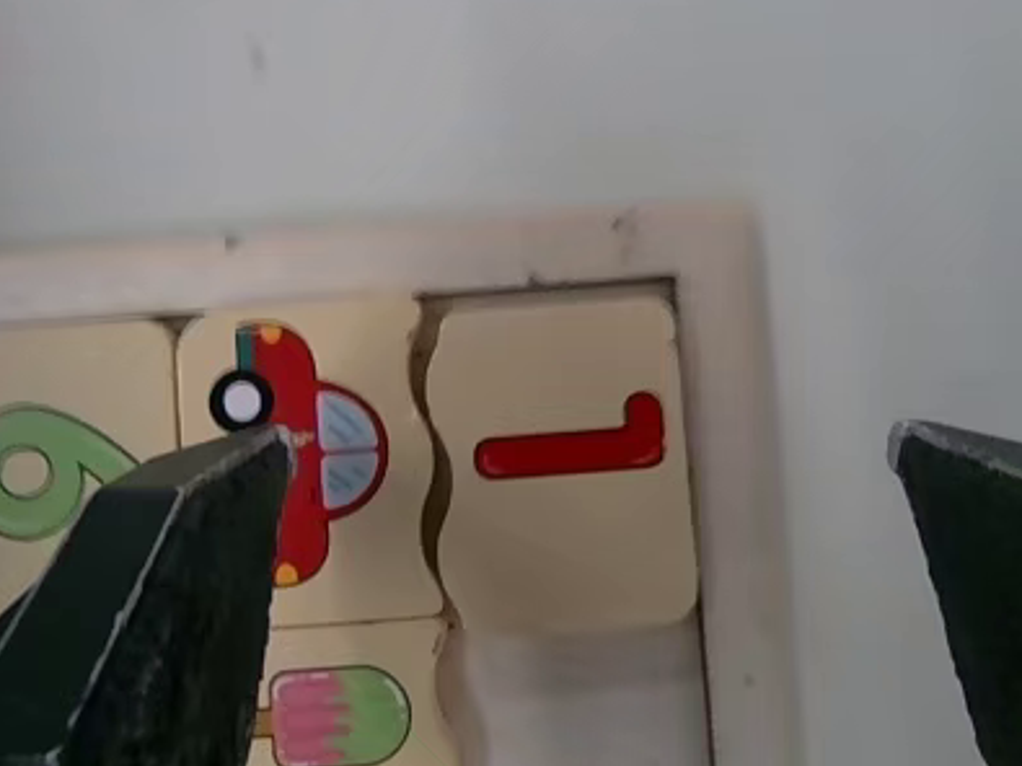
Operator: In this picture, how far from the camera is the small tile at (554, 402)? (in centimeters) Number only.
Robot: 11.0
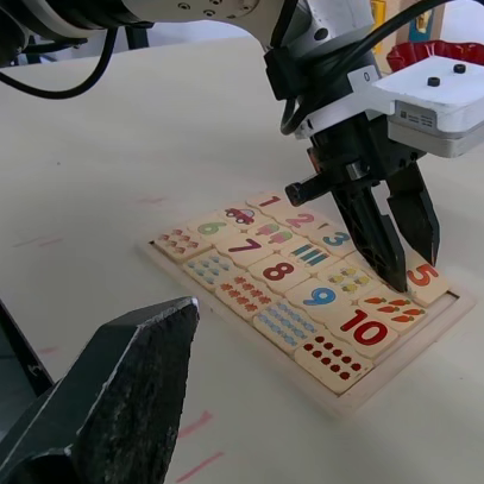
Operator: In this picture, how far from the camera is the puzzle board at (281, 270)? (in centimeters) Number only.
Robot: 30.7
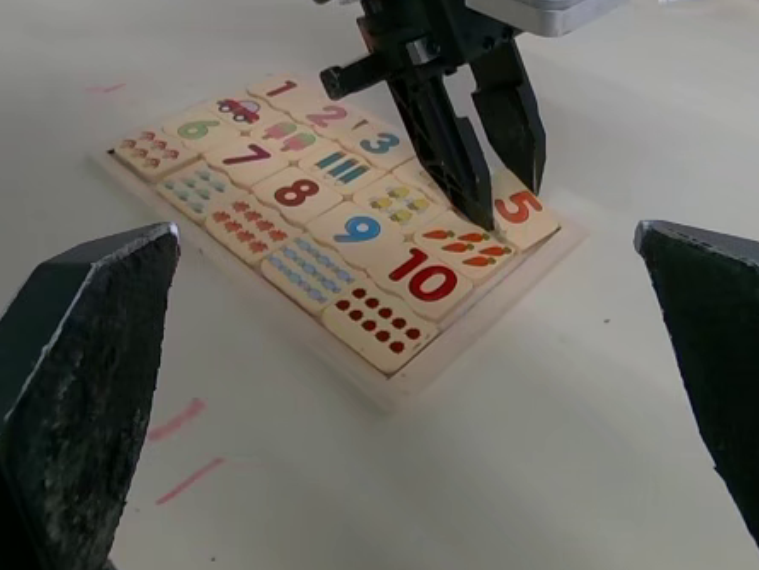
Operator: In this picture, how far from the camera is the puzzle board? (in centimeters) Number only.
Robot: 30.3
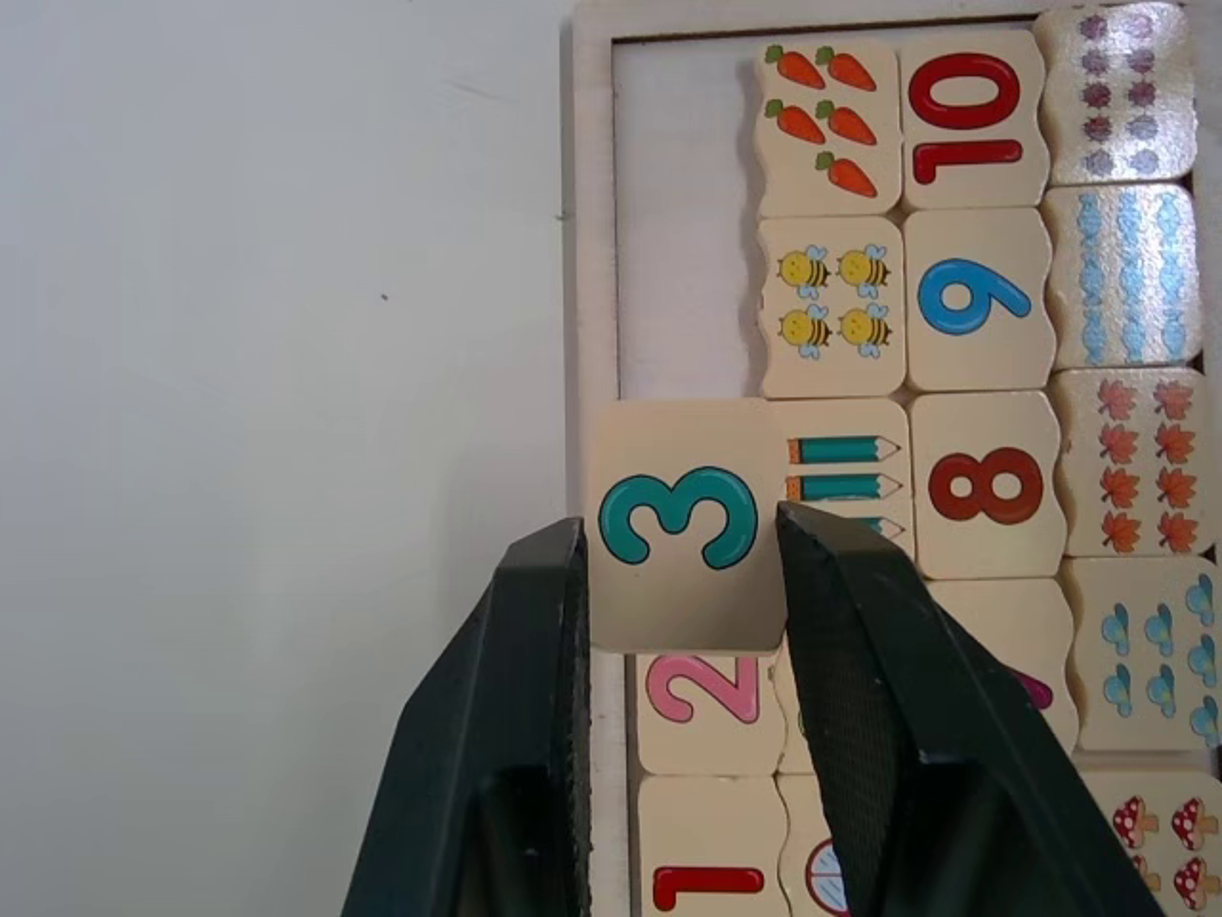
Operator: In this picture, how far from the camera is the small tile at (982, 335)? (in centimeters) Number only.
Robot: 14.3
